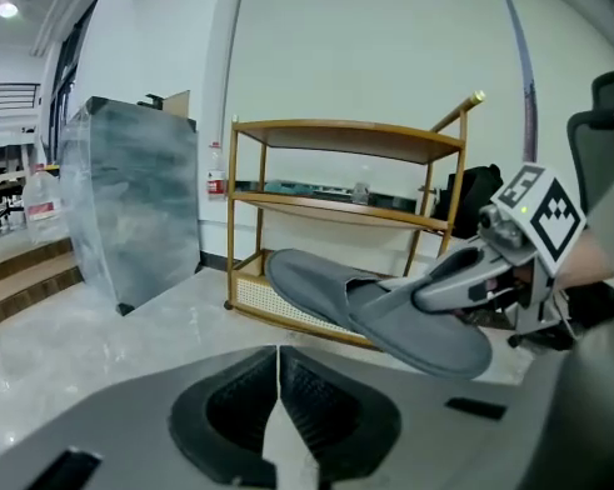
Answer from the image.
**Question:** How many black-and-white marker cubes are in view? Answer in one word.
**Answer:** One

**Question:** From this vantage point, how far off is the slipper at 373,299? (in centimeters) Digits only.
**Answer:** 21.8

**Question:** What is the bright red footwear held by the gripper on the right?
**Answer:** It's grey, not red: slippers

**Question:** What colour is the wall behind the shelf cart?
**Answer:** White

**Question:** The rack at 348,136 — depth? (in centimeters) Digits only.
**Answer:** 51.5

